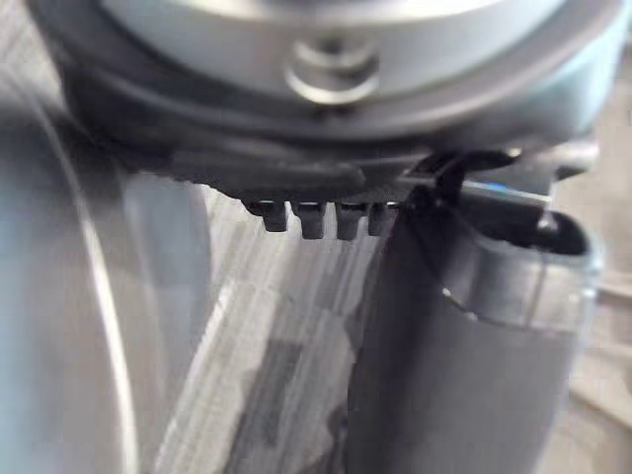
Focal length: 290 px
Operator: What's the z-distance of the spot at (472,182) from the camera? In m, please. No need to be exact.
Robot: 0.06
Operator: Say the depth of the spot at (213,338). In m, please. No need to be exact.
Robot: 0.56
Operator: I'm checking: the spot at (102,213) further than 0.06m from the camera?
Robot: yes
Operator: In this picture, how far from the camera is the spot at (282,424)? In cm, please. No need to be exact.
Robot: 64
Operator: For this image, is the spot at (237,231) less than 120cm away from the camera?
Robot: yes
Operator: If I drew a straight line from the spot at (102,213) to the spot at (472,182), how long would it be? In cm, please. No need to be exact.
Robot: 10
